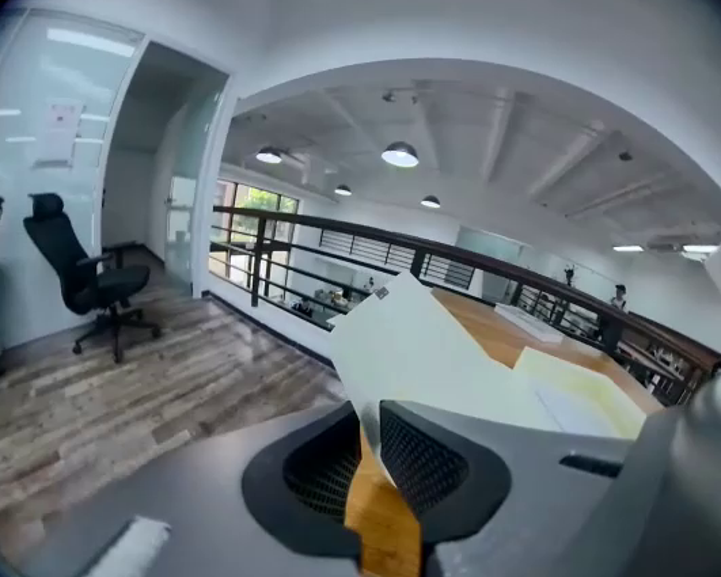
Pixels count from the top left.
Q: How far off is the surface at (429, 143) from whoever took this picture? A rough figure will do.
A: In this image, the depth of the surface at (429, 143) is roughly 4.0 m.
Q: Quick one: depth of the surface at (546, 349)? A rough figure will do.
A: The estimated depth of the surface at (546, 349) from the camera is 0.5 m.
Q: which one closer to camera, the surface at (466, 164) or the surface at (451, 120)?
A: Of the surface at (466, 164) and the surface at (451, 120), the lower depth value goes to the surface at (451, 120).
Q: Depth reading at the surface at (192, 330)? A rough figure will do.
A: From the lens, the surface at (192, 330) is about 1.3 m away.
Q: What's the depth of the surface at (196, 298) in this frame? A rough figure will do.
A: In this image, the depth of the surface at (196, 298) is roughly 1.8 m.
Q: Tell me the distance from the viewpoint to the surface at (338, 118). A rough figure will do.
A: The z-distance from the camera to the surface at (338, 118) is 3.7 m.
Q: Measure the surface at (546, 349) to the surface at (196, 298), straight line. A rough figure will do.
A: The vector from the surface at (546, 349) to the surface at (196, 298) has a length of 2.6 m.
